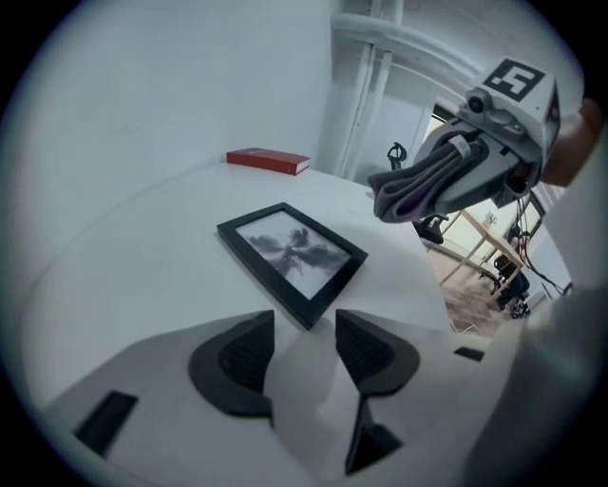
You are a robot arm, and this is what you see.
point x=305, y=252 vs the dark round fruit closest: not in this picture
straight-line distance point x=226, y=177 to point x=244, y=192: 11.1 cm
pixel of the red book: x=268, y=160
